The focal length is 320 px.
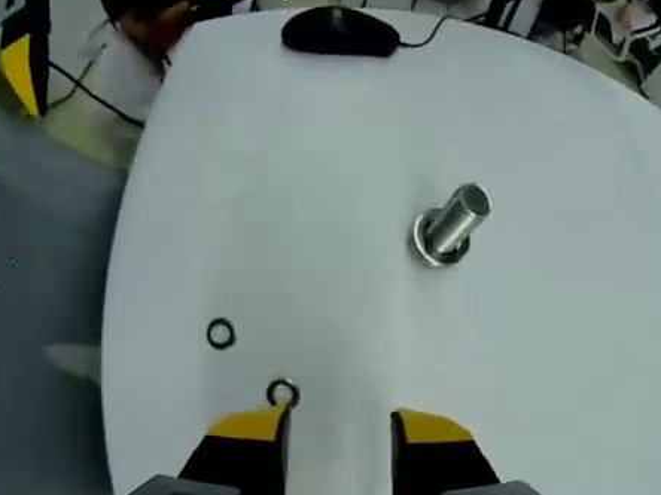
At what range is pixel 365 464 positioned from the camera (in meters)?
0.152

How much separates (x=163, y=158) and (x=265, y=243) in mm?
119

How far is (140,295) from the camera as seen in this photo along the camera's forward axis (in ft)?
0.608

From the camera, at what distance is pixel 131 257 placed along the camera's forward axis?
0.194m

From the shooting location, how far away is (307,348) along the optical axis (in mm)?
176

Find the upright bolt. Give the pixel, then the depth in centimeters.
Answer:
[453,225], 14.8 centimeters

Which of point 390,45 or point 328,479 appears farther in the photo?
point 390,45

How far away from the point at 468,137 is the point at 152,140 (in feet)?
0.857

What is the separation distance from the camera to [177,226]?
20.2cm

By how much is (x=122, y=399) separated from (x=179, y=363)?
5.5cm

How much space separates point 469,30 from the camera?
29.1 centimetres

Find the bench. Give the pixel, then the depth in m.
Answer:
[584, 405], 0.158 m

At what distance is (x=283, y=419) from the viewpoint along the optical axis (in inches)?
3.55

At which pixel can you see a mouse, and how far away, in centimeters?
[341, 33], 24.4 centimeters

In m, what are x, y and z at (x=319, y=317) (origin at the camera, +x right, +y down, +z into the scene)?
(-0.006, 0.041, 0.182)

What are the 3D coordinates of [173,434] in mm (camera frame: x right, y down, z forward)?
(-100, 116, 155)

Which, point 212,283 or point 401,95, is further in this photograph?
point 401,95

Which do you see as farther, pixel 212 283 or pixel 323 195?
pixel 323 195

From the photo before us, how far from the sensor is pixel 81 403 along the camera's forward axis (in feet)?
0.516

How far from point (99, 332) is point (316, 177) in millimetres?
202
